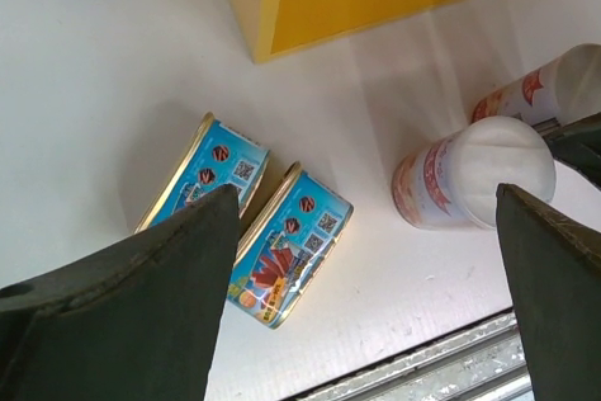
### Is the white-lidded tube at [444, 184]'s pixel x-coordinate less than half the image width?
no

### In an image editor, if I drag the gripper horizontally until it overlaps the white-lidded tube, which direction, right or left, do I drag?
right

